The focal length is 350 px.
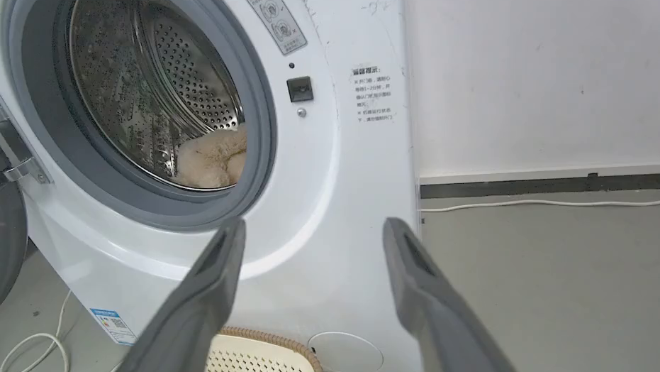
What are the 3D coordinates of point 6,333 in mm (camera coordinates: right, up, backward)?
(-840, -380, -793)

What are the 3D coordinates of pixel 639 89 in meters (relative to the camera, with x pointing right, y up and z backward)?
(0.620, 0.194, -0.735)

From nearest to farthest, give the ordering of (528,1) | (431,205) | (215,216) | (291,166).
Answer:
1. (291,166)
2. (215,216)
3. (528,1)
4. (431,205)

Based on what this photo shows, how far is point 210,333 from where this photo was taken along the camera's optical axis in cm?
7.6

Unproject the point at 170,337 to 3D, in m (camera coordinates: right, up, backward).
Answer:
(-0.032, -0.030, -0.065)

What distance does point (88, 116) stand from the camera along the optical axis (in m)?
0.49

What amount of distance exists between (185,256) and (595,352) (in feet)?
2.14

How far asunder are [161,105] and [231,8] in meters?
0.41

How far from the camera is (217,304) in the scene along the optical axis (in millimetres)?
81

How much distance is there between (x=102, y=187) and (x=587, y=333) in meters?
0.79

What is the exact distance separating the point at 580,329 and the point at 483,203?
1.244 ft

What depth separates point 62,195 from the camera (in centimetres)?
48.1

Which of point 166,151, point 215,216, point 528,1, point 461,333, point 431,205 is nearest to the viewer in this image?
point 461,333

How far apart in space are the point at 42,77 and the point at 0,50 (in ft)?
0.16

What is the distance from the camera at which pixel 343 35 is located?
11.06 inches

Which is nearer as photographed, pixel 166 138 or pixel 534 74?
pixel 166 138

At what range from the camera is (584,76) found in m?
0.74

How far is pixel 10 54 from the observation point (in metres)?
0.37

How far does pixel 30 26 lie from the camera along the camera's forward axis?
36.1cm

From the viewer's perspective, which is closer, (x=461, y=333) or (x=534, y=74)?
(x=461, y=333)

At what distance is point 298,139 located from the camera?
35.8 centimetres

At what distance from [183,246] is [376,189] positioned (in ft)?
1.00

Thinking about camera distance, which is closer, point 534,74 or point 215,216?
point 215,216
